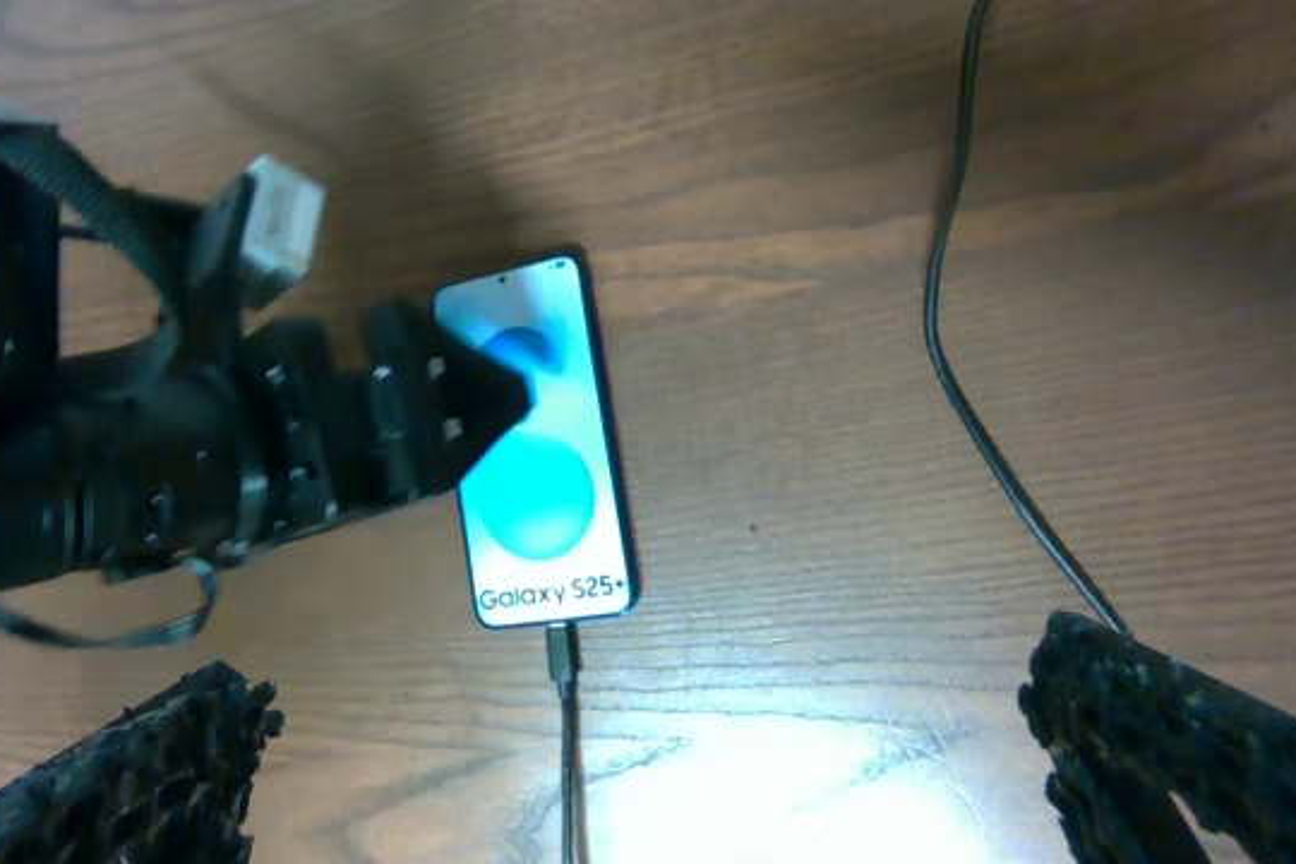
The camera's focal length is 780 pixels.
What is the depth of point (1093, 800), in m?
0.08
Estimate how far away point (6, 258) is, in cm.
18.2
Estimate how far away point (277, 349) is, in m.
0.24
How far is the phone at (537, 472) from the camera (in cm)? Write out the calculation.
Real size ≈ 15.4 cm
Edge pixels: (506, 271), (560, 620)
Size in the image = sqrt((560 - 506)^2 + (620 - 271)^2) = 353 px
Distance from the camera = focal length * real size / size in the image = 780 * 15.4 / 353 = 34.0 cm
